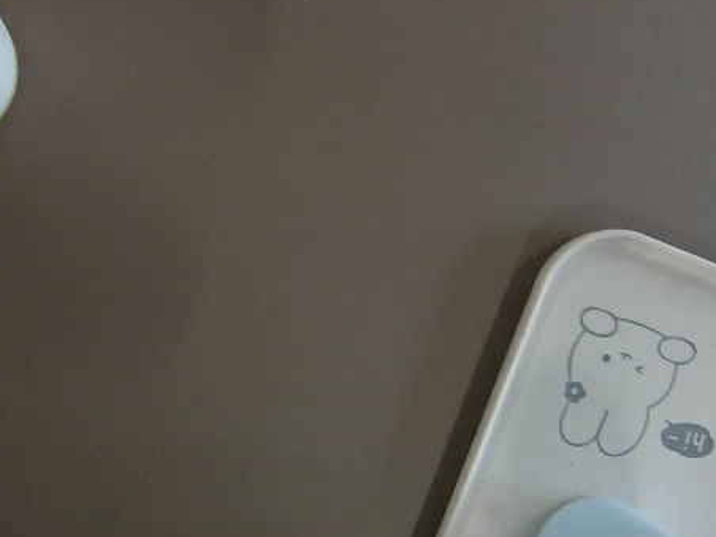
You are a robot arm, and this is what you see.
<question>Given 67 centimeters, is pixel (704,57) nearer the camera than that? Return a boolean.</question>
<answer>true</answer>
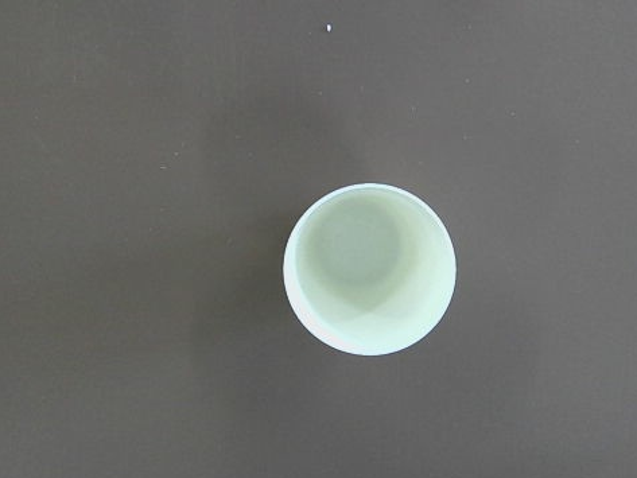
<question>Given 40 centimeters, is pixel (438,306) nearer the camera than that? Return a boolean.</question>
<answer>true</answer>
